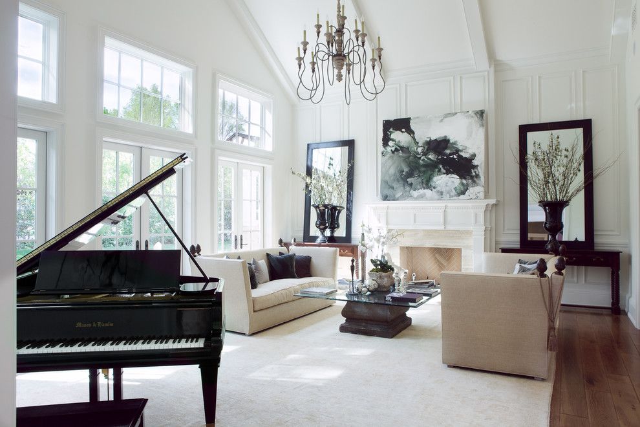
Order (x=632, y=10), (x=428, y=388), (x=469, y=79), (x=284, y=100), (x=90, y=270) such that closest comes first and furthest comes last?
(x=90, y=270)
(x=428, y=388)
(x=632, y=10)
(x=469, y=79)
(x=284, y=100)

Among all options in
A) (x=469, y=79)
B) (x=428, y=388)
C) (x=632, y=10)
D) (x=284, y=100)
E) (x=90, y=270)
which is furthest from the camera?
(x=284, y=100)

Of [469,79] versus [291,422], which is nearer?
[291,422]

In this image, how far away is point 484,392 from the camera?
310cm

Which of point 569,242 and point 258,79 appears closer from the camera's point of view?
point 569,242

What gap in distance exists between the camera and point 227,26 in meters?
6.79

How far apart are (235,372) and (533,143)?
5.15 m

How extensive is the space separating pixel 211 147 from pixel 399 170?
289 cm

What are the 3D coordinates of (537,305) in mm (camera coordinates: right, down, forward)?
(1542, 653, 3227)

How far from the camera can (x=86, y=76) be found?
15.8 feet

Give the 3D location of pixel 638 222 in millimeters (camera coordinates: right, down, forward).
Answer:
(3534, 97, 5051)

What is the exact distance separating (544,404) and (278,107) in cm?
634

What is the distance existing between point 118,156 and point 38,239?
1.31 metres

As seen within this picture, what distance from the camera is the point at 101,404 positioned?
1970mm

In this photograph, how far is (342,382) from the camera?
10.9 ft

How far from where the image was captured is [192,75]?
615 cm

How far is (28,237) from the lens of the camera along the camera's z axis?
443cm

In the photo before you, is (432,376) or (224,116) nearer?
(432,376)

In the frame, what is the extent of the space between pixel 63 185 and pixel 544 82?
6245 mm

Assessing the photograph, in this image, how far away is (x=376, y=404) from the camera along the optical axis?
293 cm

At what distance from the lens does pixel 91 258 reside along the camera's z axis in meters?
2.56

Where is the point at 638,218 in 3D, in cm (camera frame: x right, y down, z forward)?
(354, 5, 507)

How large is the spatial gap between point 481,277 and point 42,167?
424 cm
